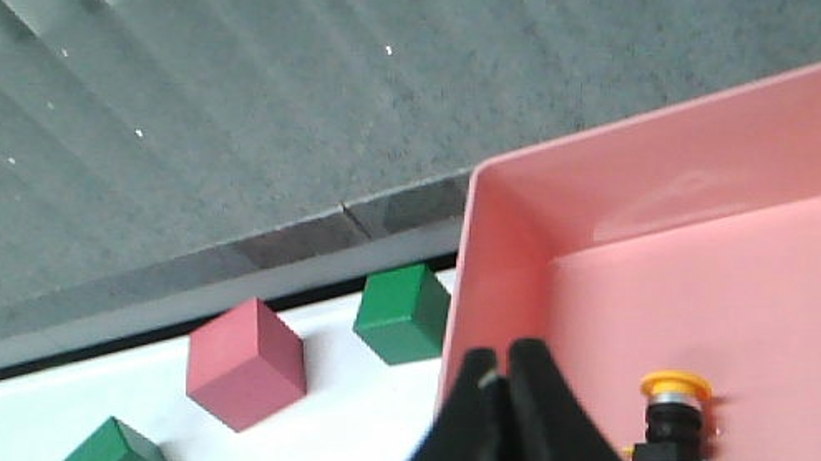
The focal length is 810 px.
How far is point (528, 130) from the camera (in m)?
0.54
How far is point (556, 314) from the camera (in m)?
0.53
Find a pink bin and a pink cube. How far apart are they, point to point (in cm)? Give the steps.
Pink bin: pixel (728, 236), depth ≈ 51.8 cm
Pink cube: pixel (246, 375), depth ≈ 57.1 cm
Offset across the image ≈ 33.9 cm
Depth offset = 57.1 - 51.8 = 5.3 cm
Total distance = √(offset across the image² + depth offset²) = √(33.9² + 5.3²) = 34.3 cm
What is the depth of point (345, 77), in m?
0.71
